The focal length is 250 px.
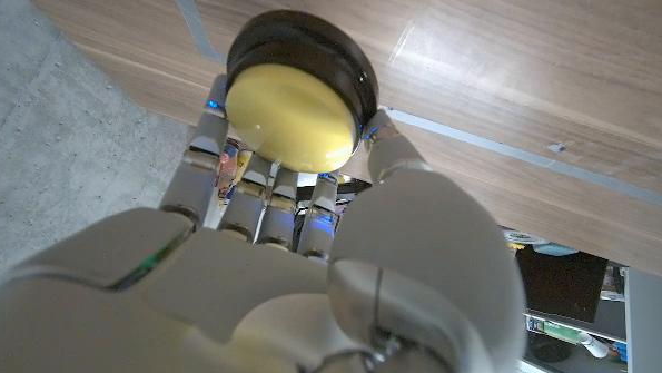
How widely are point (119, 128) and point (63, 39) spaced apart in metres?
0.166

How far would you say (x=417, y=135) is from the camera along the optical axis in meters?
0.336

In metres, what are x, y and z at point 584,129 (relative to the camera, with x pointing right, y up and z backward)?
(0.249, 0.051, -0.254)

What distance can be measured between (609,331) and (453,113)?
78.13 inches

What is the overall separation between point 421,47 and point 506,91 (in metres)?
0.092

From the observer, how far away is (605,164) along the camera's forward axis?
292mm

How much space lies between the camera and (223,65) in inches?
11.98

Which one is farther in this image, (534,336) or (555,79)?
(534,336)

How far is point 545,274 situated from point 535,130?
2.473 feet

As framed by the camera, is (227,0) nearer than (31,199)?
Yes

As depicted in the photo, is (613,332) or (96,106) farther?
(613,332)

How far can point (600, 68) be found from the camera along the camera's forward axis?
0.638ft

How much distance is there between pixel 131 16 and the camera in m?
0.268

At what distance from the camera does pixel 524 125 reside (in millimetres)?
269

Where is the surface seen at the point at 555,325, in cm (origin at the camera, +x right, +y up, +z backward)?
(143.0, -82.2, -163.0)

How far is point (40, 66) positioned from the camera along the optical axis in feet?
1.053

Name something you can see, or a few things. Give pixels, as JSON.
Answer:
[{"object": "yellow button", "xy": [293, 102]}]

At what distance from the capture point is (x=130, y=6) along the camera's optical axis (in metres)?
0.255
